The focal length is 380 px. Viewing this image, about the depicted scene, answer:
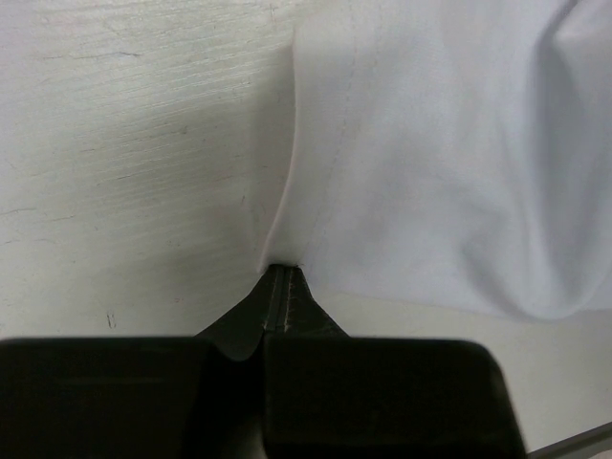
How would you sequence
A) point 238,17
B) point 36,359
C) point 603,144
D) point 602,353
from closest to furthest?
point 36,359 → point 238,17 → point 603,144 → point 602,353

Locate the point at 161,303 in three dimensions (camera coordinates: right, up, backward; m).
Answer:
(-0.053, -0.027, -0.145)

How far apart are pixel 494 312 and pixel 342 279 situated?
8.8 centimetres

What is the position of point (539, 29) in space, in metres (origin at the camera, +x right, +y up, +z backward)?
(0.082, 0.069, -0.126)

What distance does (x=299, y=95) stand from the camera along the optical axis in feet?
0.405

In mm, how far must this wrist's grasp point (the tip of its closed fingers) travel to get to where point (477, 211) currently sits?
83

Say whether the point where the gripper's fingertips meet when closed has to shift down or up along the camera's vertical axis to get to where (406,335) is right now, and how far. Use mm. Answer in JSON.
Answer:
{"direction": "down", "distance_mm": 33}

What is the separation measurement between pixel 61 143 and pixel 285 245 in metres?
0.081

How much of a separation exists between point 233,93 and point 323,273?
0.078 m

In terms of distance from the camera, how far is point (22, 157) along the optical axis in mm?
112

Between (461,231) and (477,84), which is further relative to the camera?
(461,231)

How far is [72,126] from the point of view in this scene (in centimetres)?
11.2

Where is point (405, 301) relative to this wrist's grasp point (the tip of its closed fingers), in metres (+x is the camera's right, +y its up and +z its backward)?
(0.055, -0.015, -0.023)

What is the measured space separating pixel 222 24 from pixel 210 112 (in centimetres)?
2.6

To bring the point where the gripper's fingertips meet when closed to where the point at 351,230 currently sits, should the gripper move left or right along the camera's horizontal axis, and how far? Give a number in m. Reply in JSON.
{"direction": "right", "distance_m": 0.026}

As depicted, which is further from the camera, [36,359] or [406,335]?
[406,335]

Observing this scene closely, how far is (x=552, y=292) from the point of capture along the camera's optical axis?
0.186 m

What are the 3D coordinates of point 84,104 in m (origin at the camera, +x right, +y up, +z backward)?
(-0.063, 0.038, -0.110)

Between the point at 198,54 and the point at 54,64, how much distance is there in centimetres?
4.0

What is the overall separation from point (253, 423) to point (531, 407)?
0.812 ft

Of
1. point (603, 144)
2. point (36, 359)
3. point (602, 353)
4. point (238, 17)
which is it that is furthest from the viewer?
point (602, 353)

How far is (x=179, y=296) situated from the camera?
146 mm

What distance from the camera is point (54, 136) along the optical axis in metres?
0.112

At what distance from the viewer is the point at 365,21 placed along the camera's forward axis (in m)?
0.115

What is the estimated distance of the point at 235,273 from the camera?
0.483 feet

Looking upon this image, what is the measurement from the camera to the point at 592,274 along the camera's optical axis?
0.185 meters

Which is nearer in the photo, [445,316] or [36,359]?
[36,359]
